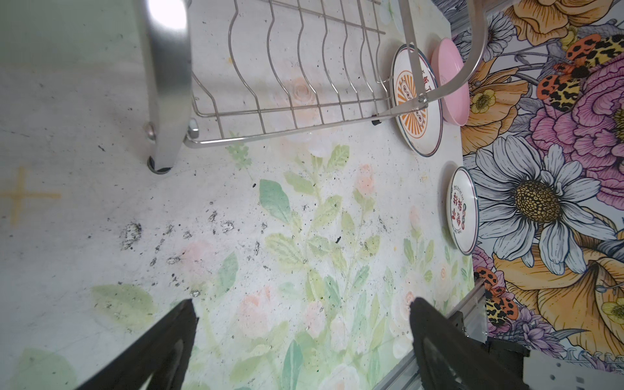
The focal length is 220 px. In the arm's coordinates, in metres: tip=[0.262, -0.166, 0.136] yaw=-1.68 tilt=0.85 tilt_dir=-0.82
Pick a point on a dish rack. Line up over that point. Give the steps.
Dish rack: pixel (282, 96)
Where the gripper would land: (216, 266)
Offset right in the image ≈ 0.062 m
Offset up in the image ≈ 0.167 m
Image right, in the arm's axes = (cos(yaw), sin(yaw)) = (cos(-1.68), sin(-1.68)) = (-0.109, -0.994)
Image up, in the arm's axes = (-sin(yaw), cos(yaw)) = (0.994, -0.109)
Move = offset right * image right + offset up * image up = 0.062 * (-0.109, -0.994) + 0.167 * (0.994, -0.109) = (0.159, -0.080) m
Goal = tip + move = (0.262, -0.166) + (0.159, -0.080) = (0.421, -0.246) m
Length of the move = sqrt(0.159^2 + (-0.080)^2) = 0.178 m
Lined up before moving (within 0.02 m)? 0.178 >= 0.02, so no
